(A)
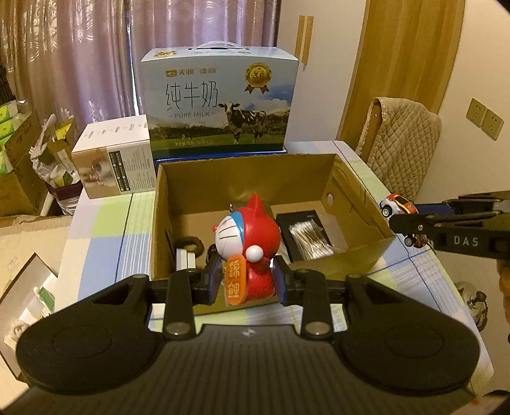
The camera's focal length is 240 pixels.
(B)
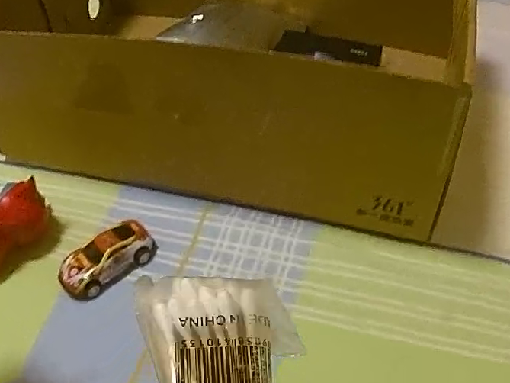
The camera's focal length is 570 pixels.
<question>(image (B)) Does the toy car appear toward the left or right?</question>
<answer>Left.</answer>
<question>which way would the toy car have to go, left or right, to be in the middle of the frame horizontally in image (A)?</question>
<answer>Left.</answer>
